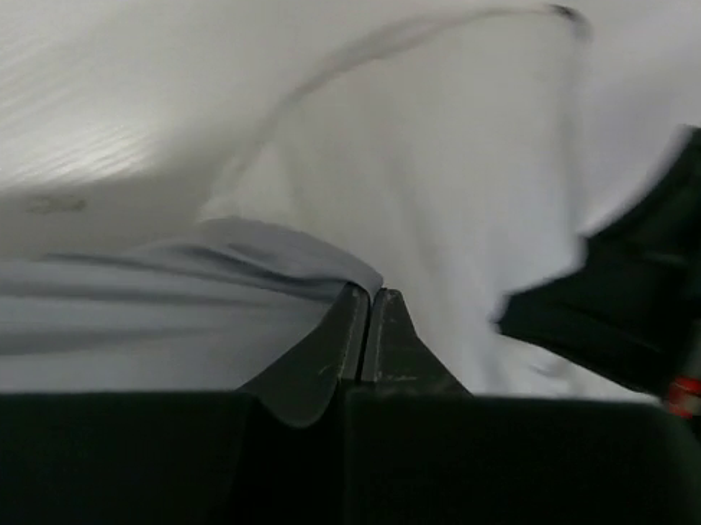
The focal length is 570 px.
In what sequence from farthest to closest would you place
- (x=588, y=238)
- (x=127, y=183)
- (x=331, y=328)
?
(x=127, y=183) > (x=588, y=238) > (x=331, y=328)

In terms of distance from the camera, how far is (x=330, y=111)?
1.128 feet

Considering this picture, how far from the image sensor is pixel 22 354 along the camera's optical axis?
272 mm

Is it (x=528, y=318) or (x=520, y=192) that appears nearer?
(x=528, y=318)

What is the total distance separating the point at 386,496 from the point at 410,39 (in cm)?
35.6

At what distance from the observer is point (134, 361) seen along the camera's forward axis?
277 mm

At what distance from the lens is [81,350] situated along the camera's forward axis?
27.5cm

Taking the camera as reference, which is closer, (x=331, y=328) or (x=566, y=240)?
(x=331, y=328)

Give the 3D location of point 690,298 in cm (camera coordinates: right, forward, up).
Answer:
(12.9, 20.5, -1.4)

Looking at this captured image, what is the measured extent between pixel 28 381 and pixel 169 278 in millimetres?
81

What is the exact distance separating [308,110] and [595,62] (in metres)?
0.21

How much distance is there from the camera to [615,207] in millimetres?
425

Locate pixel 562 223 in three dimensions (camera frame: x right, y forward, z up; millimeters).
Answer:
(157, 409, 29)

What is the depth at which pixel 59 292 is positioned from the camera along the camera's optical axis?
266mm

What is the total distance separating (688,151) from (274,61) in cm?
22.9

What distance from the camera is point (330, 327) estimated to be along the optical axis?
11.2cm

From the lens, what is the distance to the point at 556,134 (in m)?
0.39
